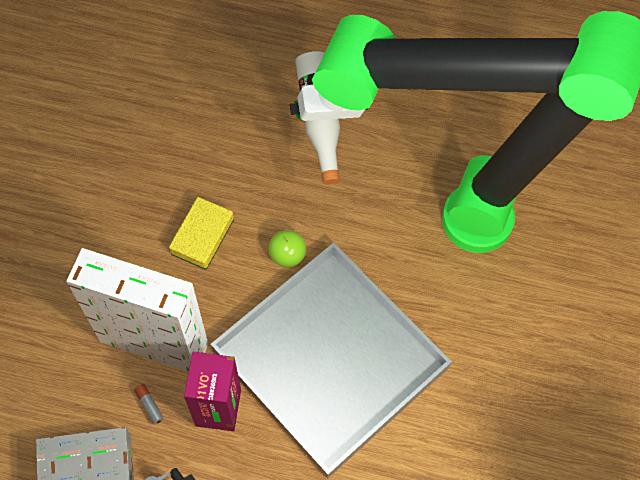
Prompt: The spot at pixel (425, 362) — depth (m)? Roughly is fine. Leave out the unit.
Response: 1.8

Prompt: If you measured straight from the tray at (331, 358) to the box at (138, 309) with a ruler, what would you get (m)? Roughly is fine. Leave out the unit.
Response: 0.4

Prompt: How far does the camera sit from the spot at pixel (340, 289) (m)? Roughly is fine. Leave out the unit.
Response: 1.9

